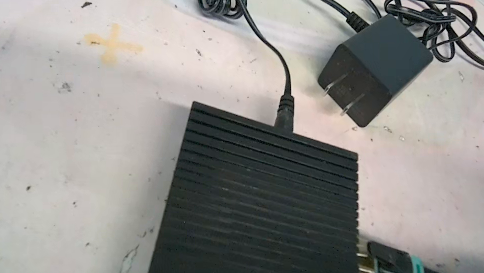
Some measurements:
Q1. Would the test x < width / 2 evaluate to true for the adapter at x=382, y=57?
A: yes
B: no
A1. B

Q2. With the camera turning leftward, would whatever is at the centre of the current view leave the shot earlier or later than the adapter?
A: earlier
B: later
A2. B

